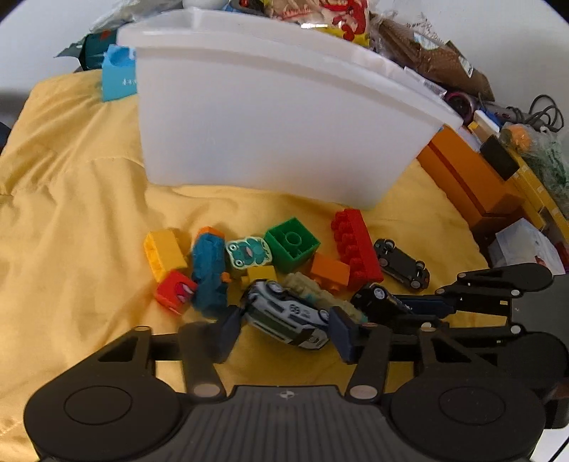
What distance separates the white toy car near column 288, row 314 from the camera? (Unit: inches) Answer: I'd estimate 5.8 inches.
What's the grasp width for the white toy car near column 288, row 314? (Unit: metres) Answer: My estimate is 0.029 metres.
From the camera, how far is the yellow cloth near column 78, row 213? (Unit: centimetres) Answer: It's 16.1 centimetres away.
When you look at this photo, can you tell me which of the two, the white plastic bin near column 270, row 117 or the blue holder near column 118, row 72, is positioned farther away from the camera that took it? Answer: The blue holder is further.
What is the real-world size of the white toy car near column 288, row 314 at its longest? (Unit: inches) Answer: 2.3 inches, roughly.
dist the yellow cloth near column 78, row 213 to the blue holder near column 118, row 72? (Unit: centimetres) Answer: About 21.8 centimetres apart.
